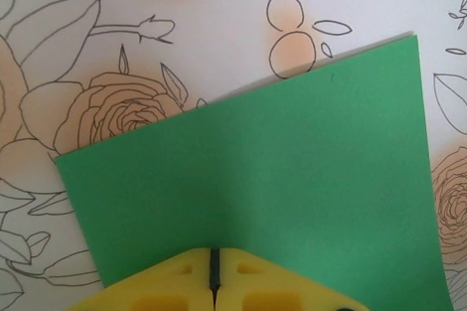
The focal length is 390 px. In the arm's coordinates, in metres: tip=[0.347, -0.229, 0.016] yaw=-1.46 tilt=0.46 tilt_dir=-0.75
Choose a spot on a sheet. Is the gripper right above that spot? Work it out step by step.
Sheet: at (283, 175)
Spot straight below the gripper: (212, 265)
Offset right in the image ≈ 0.018 m
Offset up in the image ≈ 0.021 m
Image right, in the arm's axes = (cos(yaw), sin(yaw)) = (cos(-1.46), sin(-1.46)) = (0.111, -0.994)
Image up, in the arm's axes = (-sin(yaw), cos(yaw)) = (0.994, 0.111)
Move = offset right × image right + offset up × image up = 0.018 × (0.111, -0.994) + 0.021 × (0.994, 0.111) = (0.023, -0.016) m
Target = tip + move = (0.347, -0.229) + (0.023, -0.016) = (0.370, -0.245) m
Length of the move = √(0.023² + (-0.016)²) = 0.028 m
Lined up (within 0.02 m)? 0.028 ≥ 0.02, so no
